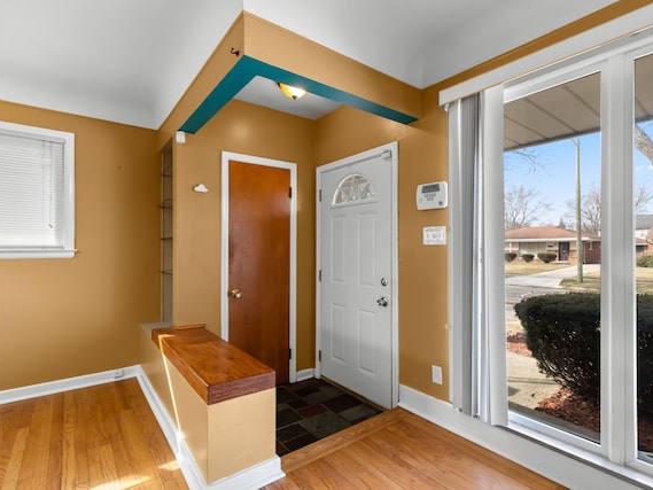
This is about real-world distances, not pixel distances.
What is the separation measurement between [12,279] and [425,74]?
3.65m

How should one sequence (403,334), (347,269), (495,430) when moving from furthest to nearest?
(347,269) → (403,334) → (495,430)

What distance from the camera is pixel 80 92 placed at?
298cm

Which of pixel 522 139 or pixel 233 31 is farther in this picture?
pixel 522 139

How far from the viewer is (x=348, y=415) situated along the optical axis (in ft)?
9.39

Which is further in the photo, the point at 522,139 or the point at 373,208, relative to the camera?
the point at 373,208

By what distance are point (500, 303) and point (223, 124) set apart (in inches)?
105

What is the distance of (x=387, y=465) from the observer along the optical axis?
2017 mm

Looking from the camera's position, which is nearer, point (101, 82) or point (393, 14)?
point (393, 14)

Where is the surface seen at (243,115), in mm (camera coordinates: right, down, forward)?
(-791, -1237, 3277)

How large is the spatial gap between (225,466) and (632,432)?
201 centimetres

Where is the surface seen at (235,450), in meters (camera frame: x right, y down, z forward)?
(-0.48, 1.08, 1.81)

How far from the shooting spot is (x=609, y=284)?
5.72ft

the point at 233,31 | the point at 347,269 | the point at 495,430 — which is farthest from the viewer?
the point at 347,269

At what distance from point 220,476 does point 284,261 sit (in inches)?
80.2

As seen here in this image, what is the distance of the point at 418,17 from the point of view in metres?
2.09

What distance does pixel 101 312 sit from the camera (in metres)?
3.16

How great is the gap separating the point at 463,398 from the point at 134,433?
7.35ft

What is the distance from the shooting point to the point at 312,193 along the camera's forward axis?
12.2 feet

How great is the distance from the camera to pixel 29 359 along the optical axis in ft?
9.34

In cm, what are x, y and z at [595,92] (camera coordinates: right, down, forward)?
(138, -79, 182)

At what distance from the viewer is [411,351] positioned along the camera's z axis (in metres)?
2.67

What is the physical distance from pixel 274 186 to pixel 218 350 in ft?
5.70
